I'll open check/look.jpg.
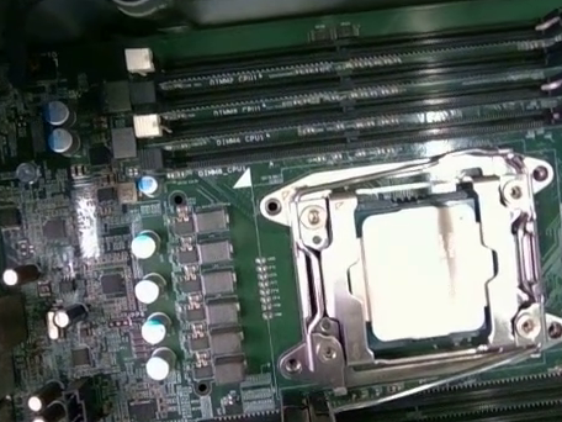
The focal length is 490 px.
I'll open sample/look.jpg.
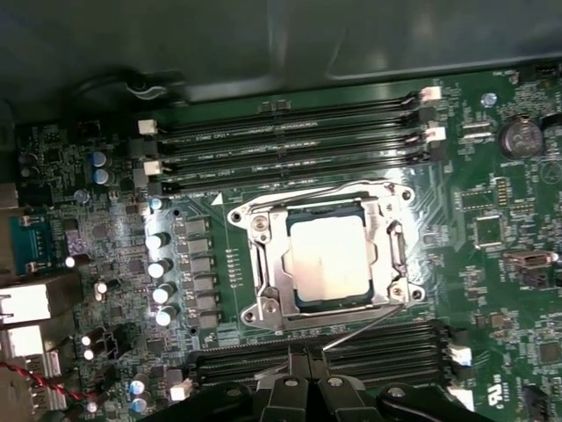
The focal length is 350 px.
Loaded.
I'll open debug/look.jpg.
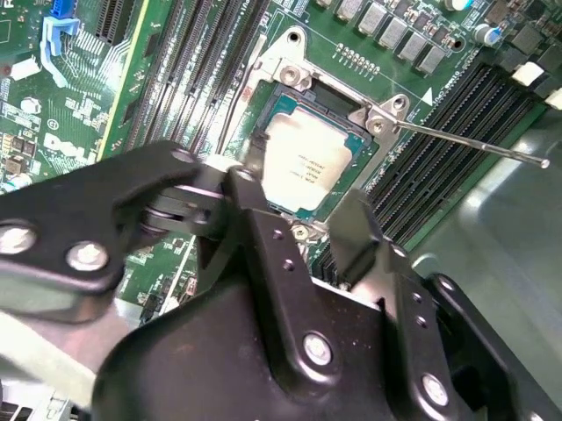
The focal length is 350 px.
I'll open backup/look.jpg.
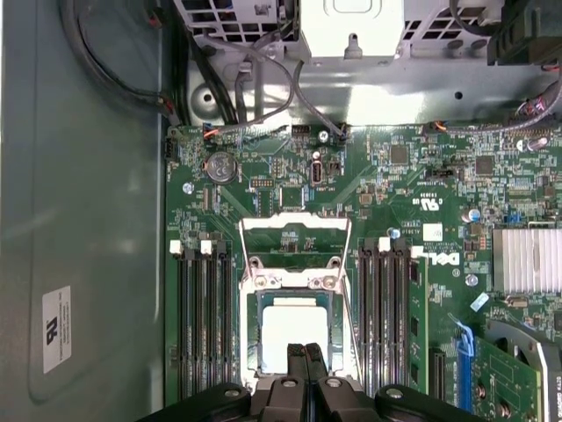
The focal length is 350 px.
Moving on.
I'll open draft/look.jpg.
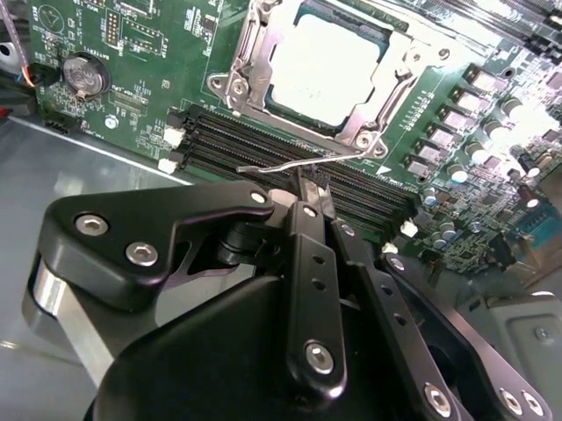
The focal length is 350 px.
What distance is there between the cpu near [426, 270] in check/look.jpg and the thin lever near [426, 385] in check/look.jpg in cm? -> 4.2
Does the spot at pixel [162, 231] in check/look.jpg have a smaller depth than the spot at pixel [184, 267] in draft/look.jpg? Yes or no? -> no
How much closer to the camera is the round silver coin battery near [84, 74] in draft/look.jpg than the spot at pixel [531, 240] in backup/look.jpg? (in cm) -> 4.9
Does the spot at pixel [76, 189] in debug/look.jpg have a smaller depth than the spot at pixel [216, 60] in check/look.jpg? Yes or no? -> yes
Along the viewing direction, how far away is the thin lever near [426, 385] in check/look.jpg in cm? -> 17.2
